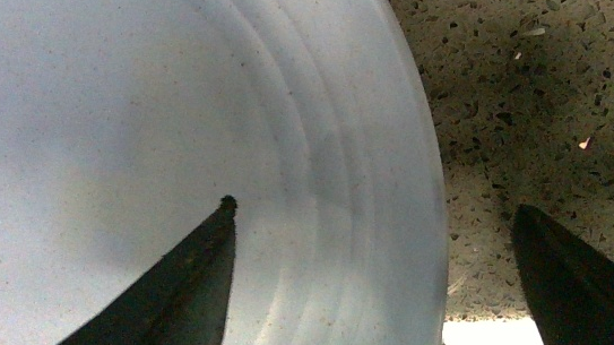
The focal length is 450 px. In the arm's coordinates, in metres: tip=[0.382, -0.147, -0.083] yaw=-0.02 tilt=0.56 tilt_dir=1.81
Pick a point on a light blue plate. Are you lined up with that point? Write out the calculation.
Light blue plate: at (140, 67)
Where the gripper would land: (370, 215)
Error right in the image: about -0.063 m
Error up in the image: about 0.035 m
Image right, in the arm's axes = (cos(yaw), sin(yaw)) = (cos(-0.02), sin(-0.02)) = (1.000, -0.020)
Image up, in the arm's axes = (-sin(yaw), cos(yaw)) = (0.020, 1.000)
Move = error right * image right + error up * image up = -0.063 * (1.000, -0.020) + 0.035 * (0.020, 1.000) = (-0.062, 0.036) m
Goal = tip + move = (0.382, -0.147) + (-0.062, 0.036) = (0.320, -0.111) m
Length of the move = sqrt((-0.062)^2 + 0.036^2) = 0.072 m
Lined up (within 0.02 m)? 0.072 >= 0.02, so no
